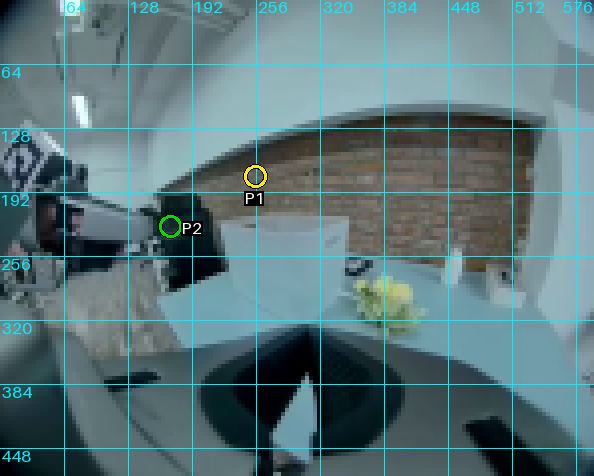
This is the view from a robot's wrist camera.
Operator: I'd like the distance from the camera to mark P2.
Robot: 113.4 cm
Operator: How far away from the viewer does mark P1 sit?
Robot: 116.1 cm
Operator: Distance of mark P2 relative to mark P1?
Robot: 76.8 cm
